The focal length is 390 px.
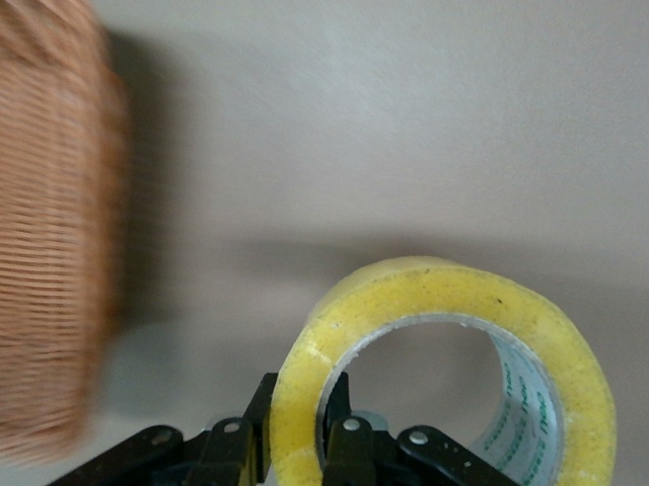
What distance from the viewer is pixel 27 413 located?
0.207 meters

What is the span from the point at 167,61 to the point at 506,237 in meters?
0.215

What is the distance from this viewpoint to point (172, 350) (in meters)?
0.257

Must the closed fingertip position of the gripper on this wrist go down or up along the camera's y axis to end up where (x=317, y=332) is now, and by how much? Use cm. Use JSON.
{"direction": "up", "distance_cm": 3.6}

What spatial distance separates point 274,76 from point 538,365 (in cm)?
18.9

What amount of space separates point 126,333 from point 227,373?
2.82 inches

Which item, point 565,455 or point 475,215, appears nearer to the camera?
point 565,455

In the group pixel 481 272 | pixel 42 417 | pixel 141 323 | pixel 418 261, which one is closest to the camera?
pixel 481 272

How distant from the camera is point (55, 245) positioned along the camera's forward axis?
18.9 cm

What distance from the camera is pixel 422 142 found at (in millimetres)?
215

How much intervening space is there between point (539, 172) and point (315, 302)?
0.479ft

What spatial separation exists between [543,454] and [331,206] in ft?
0.502

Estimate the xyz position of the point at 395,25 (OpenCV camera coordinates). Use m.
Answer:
(0.036, -0.117, 0.205)

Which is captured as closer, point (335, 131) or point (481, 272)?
point (481, 272)

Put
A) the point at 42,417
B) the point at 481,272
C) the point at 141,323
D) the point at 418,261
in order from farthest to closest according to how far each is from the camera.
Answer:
the point at 141,323 → the point at 42,417 → the point at 418,261 → the point at 481,272

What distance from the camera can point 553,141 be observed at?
8.14 inches

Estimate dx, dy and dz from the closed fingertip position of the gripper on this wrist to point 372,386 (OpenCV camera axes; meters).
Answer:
(0.039, 0.026, 0.085)

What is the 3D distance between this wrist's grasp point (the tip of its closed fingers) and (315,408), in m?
0.045

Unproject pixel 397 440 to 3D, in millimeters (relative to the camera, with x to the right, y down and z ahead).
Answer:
(20, 55, 112)

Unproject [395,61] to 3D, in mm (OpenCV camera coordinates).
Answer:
(36, -99, 208)

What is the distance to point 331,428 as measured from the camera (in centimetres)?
12.7

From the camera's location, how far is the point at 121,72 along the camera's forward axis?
0.223 meters

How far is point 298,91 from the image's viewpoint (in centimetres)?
21.8

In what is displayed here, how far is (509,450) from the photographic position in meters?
0.147

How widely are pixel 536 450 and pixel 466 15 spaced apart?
199 mm

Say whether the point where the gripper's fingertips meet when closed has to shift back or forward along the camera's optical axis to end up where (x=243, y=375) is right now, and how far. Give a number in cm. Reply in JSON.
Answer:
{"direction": "forward", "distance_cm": 9.2}

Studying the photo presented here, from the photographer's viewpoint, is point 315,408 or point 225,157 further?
point 225,157
